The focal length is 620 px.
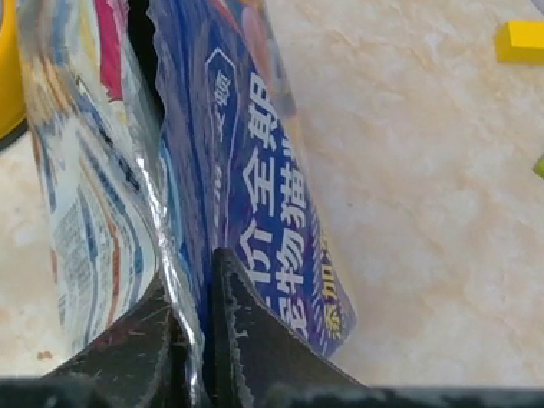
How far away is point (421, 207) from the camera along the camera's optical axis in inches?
18.36

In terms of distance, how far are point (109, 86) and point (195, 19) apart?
0.035m

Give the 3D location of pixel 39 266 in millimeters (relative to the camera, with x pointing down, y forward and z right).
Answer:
(42, 410, -157)

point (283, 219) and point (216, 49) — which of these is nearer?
point (216, 49)

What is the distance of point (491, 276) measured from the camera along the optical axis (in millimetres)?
458

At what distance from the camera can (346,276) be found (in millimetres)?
440

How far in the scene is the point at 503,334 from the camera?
0.446 m

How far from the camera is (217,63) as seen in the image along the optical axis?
0.554ft

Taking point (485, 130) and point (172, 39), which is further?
point (485, 130)

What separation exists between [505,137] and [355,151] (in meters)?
0.123

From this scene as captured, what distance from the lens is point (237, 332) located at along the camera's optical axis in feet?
0.313

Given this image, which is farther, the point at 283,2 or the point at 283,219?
the point at 283,2

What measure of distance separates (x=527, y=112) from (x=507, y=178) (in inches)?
2.46

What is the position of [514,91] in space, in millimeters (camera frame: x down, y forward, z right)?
(-91, 512, 194)

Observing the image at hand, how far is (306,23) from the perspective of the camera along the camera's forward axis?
50.2 centimetres

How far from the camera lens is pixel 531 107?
509 mm

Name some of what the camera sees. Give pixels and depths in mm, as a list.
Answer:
- bag (188, 91): 142 mm

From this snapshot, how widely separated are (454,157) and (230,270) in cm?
39.0
